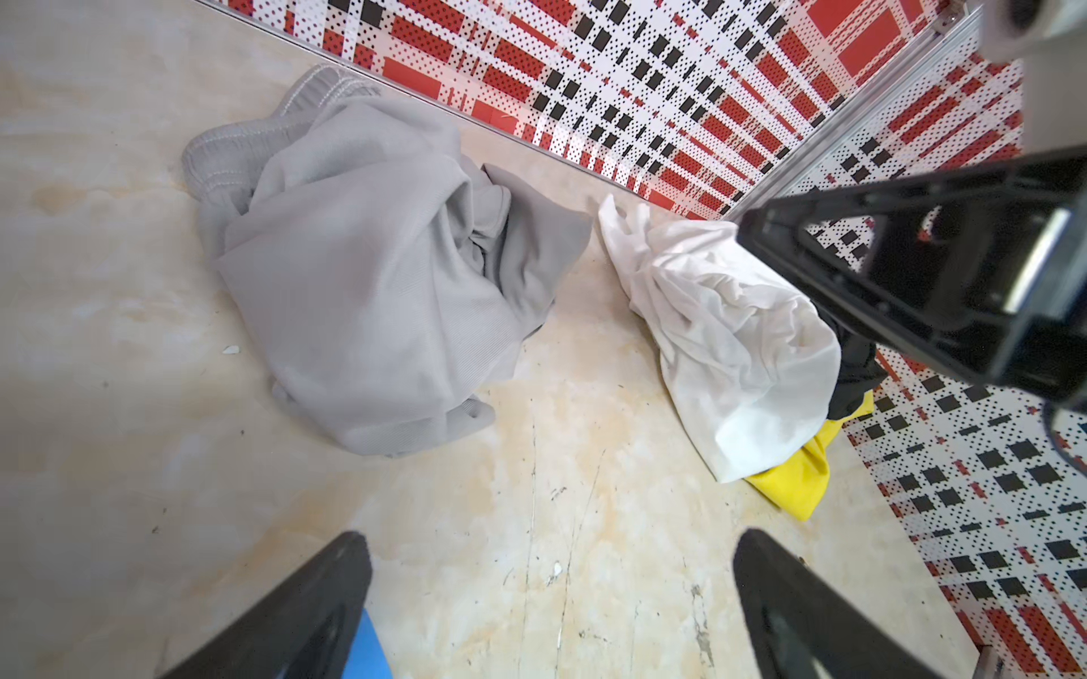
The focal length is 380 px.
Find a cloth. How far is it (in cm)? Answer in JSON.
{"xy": [376, 275], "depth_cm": 16.4}
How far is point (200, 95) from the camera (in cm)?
27.5
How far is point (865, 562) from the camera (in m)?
0.45
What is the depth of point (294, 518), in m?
0.18
